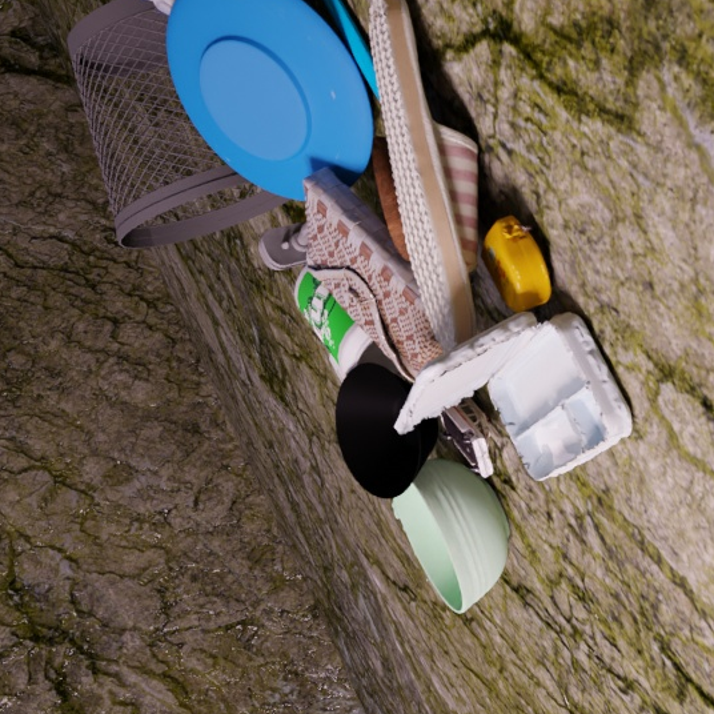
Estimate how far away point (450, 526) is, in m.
1.125
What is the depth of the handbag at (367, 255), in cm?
106.1
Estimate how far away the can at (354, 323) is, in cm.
119.0
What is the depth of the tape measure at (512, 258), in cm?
83.0
